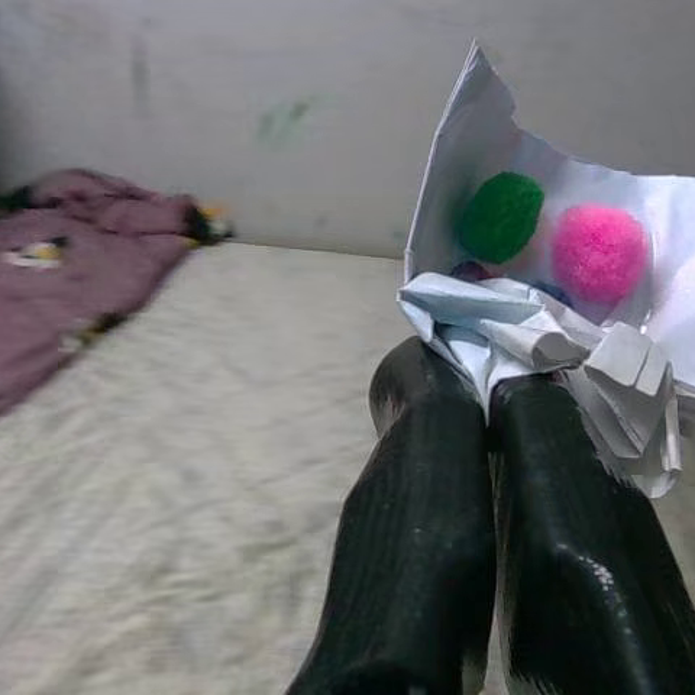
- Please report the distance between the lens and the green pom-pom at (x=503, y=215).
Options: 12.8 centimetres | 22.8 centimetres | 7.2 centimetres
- 12.8 centimetres
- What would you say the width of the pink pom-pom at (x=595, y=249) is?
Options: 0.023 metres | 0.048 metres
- 0.023 metres
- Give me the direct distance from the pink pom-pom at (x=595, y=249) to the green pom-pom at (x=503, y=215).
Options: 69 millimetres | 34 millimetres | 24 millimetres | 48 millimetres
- 24 millimetres
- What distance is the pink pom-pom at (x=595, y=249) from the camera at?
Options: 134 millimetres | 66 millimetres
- 134 millimetres
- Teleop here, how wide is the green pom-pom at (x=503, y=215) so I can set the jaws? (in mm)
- 16 millimetres
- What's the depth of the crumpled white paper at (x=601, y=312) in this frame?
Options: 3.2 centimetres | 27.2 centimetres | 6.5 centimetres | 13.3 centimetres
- 13.3 centimetres
